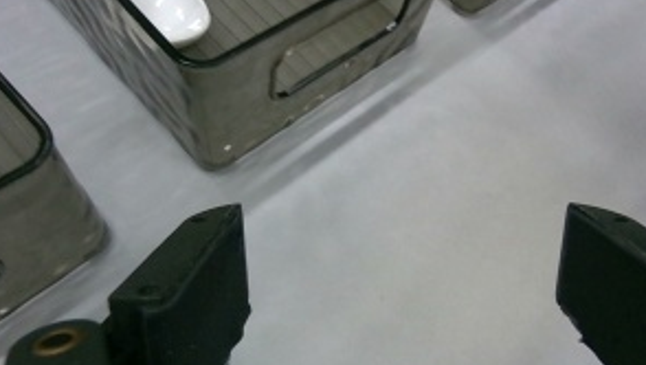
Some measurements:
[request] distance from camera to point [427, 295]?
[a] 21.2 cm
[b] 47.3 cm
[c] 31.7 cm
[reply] [a]
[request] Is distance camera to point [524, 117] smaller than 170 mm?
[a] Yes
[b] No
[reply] [b]
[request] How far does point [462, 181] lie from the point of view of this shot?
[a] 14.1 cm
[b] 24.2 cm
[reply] [b]
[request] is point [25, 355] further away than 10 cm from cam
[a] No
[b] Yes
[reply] [a]
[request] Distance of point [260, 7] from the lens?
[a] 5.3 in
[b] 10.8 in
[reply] [b]
